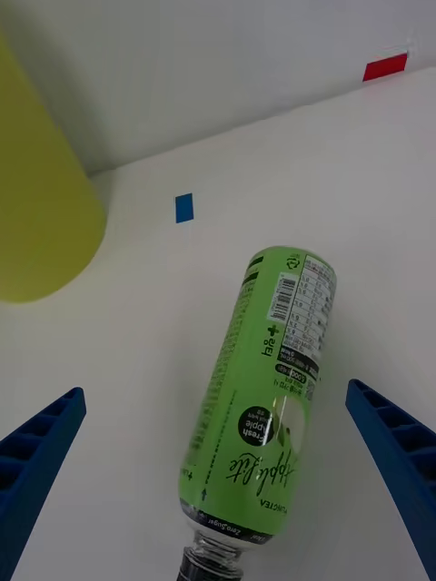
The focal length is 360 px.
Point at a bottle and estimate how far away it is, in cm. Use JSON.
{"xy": [238, 475], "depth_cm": 17.5}
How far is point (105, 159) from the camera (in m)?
0.425
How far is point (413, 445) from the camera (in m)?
0.105
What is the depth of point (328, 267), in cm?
23.2
